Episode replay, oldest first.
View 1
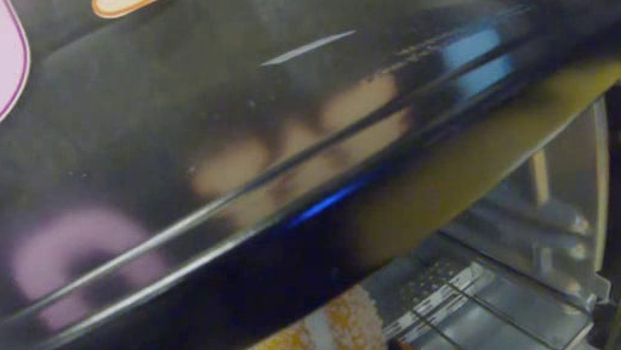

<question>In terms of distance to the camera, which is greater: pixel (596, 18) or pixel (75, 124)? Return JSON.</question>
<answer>{"value": "pixel (75, 124)"}</answer>
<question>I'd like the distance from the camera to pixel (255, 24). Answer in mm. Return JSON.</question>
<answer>{"value_mm": 497}</answer>
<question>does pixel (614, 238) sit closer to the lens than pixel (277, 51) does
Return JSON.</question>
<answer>{"value": true}</answer>
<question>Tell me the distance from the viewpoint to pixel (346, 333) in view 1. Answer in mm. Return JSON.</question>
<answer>{"value_mm": 106}</answer>
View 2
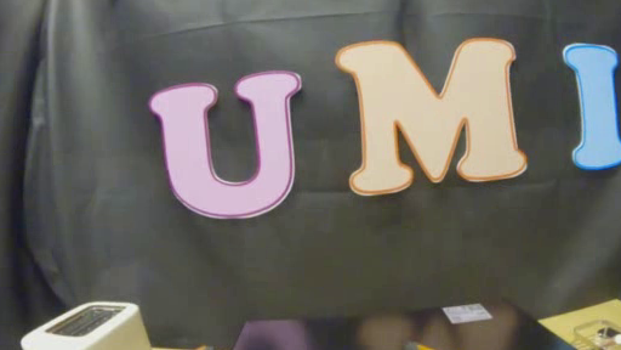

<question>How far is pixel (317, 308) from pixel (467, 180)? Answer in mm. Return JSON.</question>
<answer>{"value_mm": 397}</answer>
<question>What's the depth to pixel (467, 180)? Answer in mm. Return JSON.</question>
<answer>{"value_mm": 697}</answer>
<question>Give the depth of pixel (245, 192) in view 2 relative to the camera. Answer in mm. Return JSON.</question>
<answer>{"value_mm": 731}</answer>
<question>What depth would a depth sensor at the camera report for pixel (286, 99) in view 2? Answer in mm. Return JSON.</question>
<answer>{"value_mm": 720}</answer>
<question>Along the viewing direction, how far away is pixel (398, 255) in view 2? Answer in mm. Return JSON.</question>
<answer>{"value_mm": 708}</answer>
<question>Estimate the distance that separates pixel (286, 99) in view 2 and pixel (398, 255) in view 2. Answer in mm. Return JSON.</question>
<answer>{"value_mm": 390}</answer>
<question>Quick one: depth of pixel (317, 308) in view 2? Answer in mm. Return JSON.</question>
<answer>{"value_mm": 722}</answer>
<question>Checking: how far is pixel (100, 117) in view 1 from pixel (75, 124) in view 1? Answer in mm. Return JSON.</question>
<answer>{"value_mm": 36}</answer>
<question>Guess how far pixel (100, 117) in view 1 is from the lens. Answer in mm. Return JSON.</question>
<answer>{"value_mm": 460}</answer>
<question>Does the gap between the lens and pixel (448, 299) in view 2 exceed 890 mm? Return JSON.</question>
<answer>{"value": false}</answer>
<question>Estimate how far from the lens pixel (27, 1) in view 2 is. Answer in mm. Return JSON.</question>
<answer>{"value_mm": 725}</answer>
